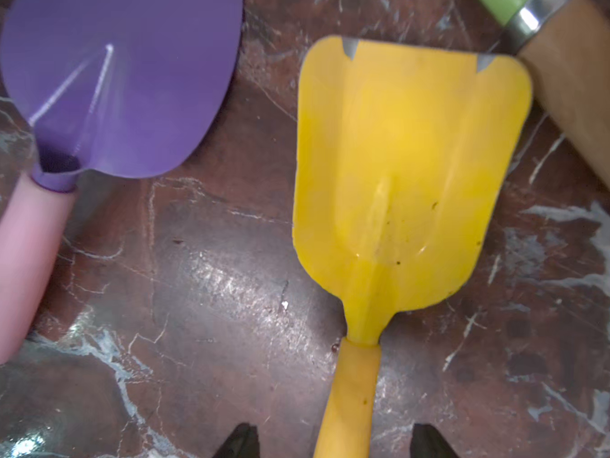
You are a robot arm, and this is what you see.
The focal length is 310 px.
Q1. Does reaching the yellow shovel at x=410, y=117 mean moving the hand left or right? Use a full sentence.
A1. To grasp the yellow shovel at x=410, y=117, the jaws have to slide right.

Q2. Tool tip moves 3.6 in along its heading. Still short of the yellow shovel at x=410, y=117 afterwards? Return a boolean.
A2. False

